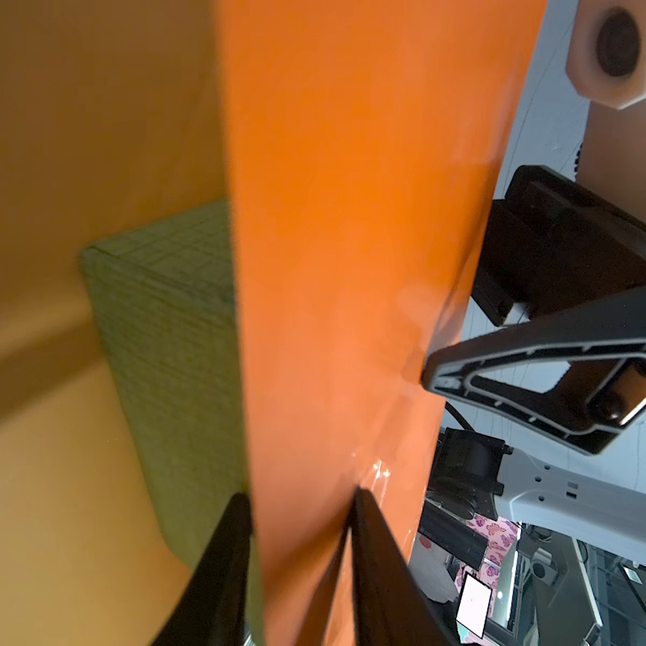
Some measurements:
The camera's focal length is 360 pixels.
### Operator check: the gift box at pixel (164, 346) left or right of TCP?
Left.

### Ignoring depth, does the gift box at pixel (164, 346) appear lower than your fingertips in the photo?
No.

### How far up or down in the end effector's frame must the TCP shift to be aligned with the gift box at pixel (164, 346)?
4.4 cm up.

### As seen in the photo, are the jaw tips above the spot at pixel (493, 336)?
No.

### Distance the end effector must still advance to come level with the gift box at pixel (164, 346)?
1.0 cm.

